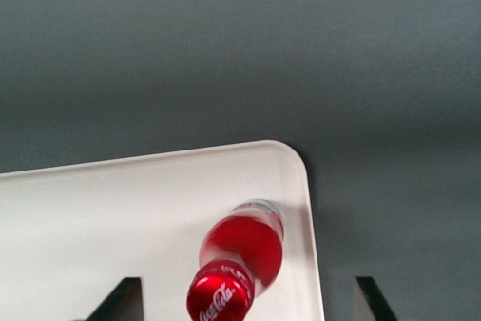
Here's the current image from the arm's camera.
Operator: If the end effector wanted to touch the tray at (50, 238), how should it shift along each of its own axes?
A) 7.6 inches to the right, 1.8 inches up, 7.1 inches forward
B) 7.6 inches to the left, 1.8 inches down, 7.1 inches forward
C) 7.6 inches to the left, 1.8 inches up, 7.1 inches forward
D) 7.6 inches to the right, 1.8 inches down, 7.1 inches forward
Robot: B
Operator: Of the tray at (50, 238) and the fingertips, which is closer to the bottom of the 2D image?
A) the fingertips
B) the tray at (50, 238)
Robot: A
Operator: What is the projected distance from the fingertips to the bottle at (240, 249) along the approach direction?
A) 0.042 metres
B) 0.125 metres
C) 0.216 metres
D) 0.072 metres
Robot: A
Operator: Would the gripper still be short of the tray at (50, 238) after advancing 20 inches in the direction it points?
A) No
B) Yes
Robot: A
